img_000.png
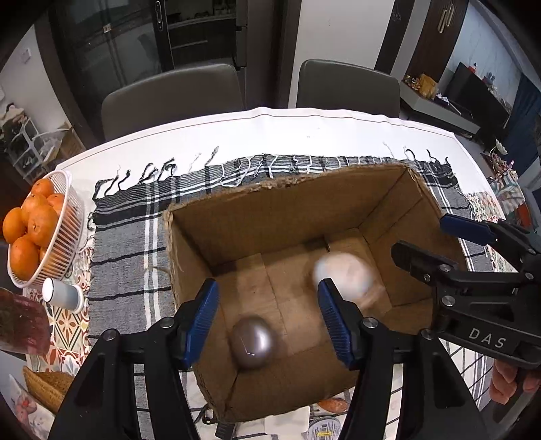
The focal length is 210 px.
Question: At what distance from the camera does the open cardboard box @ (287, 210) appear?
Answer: 18.8 centimetres.

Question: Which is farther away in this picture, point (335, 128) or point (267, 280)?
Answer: Point (335, 128).

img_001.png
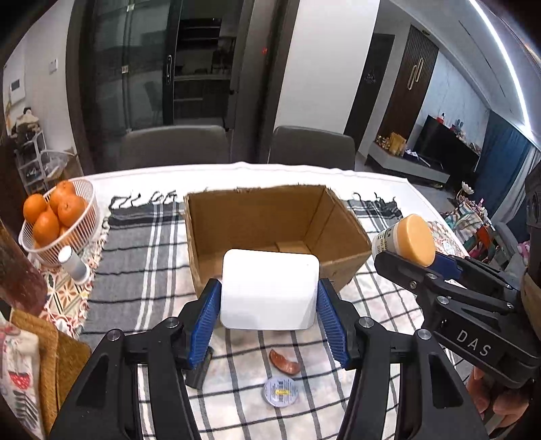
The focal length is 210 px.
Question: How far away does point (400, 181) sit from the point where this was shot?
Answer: 81.6 centimetres.

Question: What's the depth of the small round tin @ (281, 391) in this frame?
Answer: 22.4 centimetres.

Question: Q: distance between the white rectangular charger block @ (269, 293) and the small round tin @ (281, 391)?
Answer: 22.2 centimetres.

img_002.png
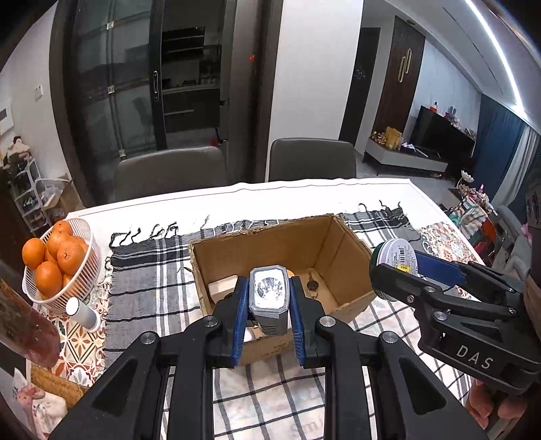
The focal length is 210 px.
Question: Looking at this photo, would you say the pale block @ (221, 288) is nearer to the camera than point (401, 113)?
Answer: Yes.

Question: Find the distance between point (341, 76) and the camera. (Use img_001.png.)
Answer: 112.7 centimetres.

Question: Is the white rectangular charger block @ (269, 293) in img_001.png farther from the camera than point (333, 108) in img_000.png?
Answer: No.

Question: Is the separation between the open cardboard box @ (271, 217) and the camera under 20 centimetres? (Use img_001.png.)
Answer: No.

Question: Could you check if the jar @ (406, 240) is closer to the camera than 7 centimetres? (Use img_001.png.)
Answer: No.

